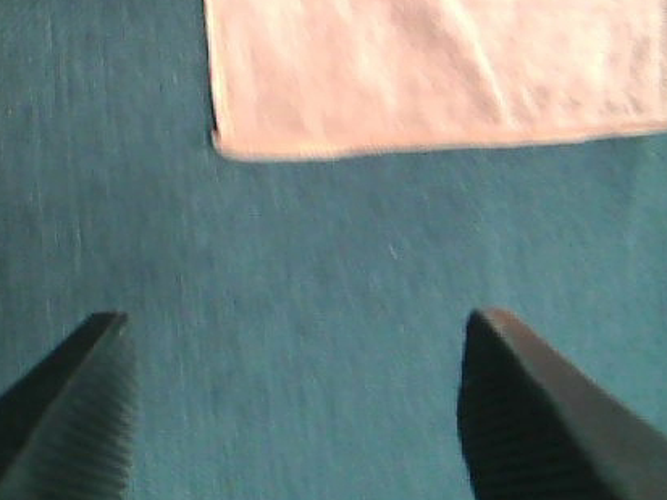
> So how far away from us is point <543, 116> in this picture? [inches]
14.0 in or so.
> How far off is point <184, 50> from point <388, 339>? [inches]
Looks like 5.1 in.
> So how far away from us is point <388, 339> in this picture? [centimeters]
30.0 cm.
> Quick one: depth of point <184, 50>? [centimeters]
Depth: 24.0 cm.
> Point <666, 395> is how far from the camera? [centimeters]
Point <666, 395> sits about 42.6 cm away.
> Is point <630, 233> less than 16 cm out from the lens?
No.
